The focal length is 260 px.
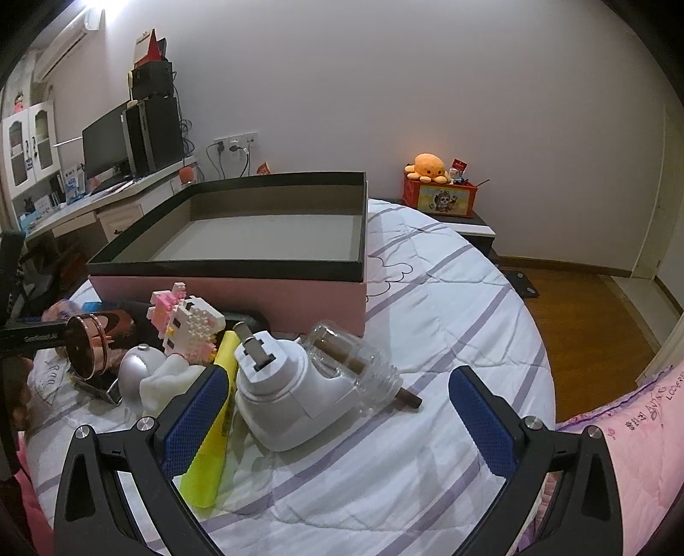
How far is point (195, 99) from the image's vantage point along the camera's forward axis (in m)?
0.938

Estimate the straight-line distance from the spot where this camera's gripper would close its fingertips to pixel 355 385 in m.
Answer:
0.013

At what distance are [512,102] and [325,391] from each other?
159.6 cm

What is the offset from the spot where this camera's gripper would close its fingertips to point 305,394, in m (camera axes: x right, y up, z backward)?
(-0.015, -0.008, 0.020)

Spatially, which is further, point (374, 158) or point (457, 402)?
point (374, 158)

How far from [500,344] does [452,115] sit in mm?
1312

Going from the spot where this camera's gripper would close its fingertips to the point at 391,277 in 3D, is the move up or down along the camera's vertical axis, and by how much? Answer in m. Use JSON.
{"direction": "up", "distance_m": 0.051}

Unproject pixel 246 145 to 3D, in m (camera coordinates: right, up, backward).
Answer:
(-0.457, 0.746, -1.123)

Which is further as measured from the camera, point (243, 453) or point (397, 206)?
point (397, 206)

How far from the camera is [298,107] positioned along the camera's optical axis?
1013 millimetres

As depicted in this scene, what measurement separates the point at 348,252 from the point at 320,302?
0.111 metres

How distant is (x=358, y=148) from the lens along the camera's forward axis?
114.5 cm

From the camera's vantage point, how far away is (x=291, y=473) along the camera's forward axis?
0.107m

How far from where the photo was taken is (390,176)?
1.230m

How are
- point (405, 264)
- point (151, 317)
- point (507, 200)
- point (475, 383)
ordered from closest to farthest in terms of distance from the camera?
point (475, 383) < point (151, 317) < point (405, 264) < point (507, 200)

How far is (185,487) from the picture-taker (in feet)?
0.271

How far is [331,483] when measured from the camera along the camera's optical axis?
0.335 ft

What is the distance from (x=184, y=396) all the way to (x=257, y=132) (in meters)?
1.355

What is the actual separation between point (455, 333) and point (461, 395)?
3.58 inches

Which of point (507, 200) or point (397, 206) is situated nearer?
point (397, 206)

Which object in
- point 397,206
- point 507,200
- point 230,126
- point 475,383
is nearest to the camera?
point 475,383

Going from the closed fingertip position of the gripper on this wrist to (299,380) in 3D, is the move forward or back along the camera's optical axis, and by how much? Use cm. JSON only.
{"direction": "back", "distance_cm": 2.1}

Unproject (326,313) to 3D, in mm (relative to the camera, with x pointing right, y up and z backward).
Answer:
(-7, -13, -171)

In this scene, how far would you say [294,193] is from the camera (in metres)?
0.345

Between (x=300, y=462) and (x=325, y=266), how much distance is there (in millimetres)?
109

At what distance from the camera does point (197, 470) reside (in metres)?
0.091

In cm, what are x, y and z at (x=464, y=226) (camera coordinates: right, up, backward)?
(56.0, 29.3, -103.4)
